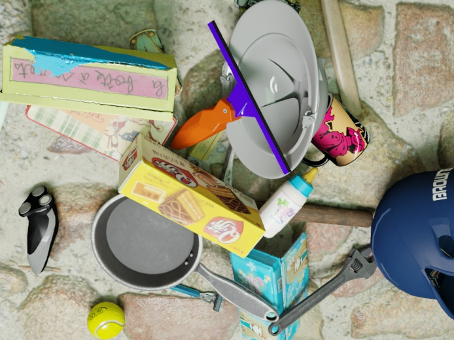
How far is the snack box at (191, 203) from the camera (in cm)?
94.1
